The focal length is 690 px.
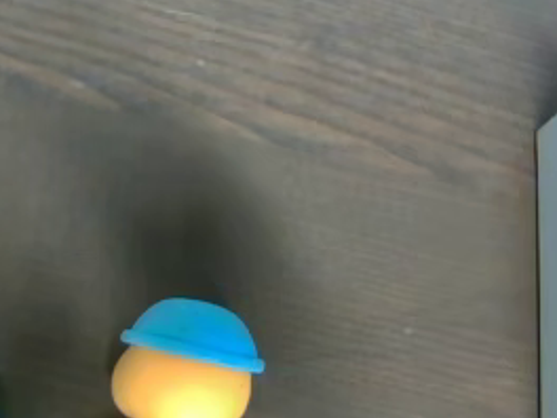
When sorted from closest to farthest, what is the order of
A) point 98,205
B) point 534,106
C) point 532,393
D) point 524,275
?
point 98,205 < point 532,393 < point 524,275 < point 534,106

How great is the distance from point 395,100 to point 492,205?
0.238 feet

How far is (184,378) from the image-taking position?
0.239m

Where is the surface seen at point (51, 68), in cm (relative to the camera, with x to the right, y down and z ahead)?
(-11.3, -7.0, 32.9)

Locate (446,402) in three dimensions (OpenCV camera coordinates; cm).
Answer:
(7.1, 8.4, 31.2)

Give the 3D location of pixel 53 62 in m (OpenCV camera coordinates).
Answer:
(-0.112, -0.074, 0.331)

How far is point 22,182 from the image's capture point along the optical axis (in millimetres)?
298

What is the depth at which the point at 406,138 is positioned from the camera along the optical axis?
370 millimetres

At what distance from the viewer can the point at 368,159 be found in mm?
358

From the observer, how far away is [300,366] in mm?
299

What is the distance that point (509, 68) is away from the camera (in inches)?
16.21

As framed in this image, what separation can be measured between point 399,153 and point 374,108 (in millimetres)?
28

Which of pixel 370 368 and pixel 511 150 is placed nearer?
pixel 370 368

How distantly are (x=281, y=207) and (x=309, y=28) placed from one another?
11.3 centimetres

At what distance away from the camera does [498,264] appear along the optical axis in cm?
35.1

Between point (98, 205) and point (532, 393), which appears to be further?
point (532, 393)

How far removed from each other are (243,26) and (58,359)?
204 mm

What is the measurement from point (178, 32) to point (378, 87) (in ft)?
0.361

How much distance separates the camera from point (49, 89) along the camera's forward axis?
324 mm

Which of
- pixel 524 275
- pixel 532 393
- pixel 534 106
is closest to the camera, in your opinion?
pixel 532 393

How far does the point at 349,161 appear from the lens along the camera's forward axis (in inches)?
13.93

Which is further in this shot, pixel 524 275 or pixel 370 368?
pixel 524 275

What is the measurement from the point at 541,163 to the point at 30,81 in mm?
262
